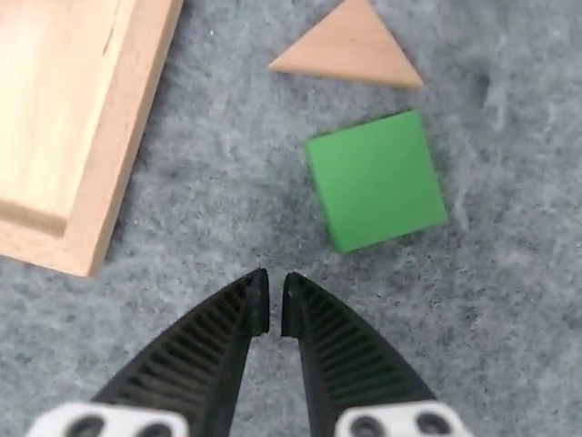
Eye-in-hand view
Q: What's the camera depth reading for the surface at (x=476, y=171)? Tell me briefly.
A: Approximately 0.136 m.
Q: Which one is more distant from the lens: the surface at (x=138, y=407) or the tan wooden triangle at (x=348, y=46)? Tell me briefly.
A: It's the tan wooden triangle at (x=348, y=46).
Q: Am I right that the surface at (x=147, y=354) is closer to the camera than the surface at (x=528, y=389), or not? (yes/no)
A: Yes.
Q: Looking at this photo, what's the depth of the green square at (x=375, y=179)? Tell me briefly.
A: Close to 0.123 m.
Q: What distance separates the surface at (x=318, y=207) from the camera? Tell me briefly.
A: That's 0.132 m.
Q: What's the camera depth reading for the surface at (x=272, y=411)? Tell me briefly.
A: Depth: 0.134 m.
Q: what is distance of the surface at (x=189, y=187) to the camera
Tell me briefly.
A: Estimated at 0.129 m.
